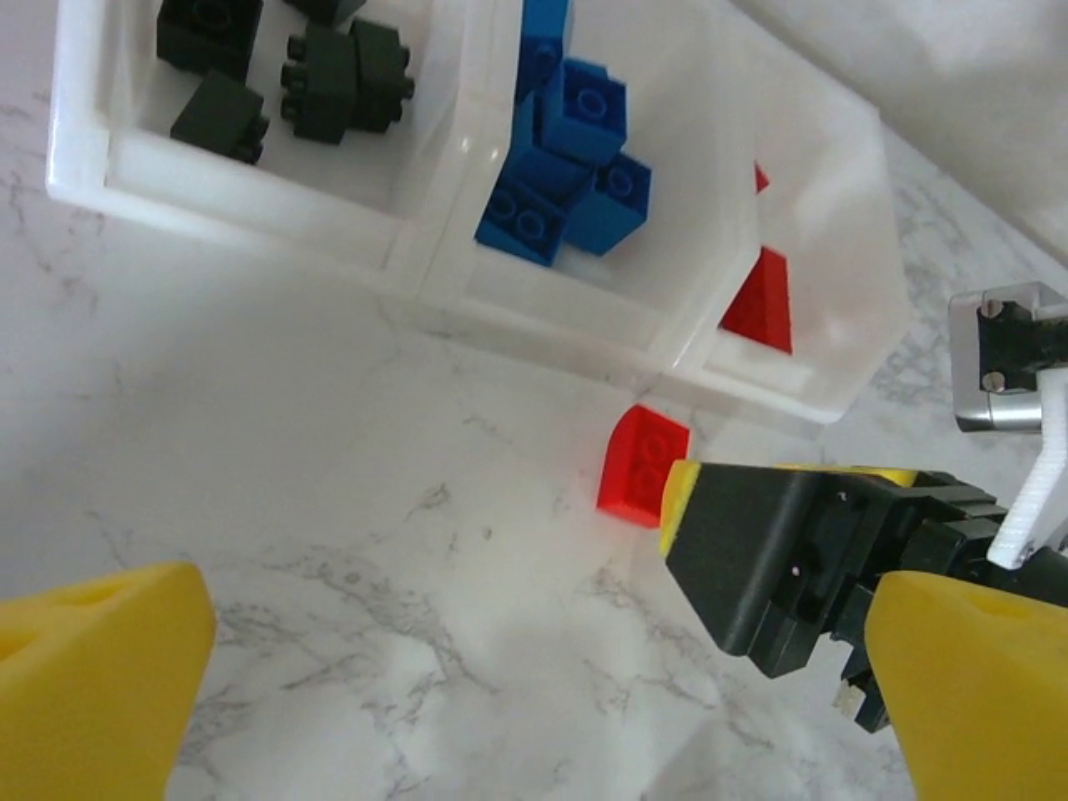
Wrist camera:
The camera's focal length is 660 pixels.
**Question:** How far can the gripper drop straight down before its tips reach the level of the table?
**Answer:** 6.3 inches.

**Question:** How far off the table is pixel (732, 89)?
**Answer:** 3.2 inches.

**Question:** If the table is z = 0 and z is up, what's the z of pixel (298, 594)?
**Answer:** 0.0 inches.

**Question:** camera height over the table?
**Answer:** 9.7 inches.

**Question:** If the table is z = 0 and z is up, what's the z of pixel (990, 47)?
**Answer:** 3.2 inches.

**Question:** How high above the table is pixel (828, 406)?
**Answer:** 1.4 inches.

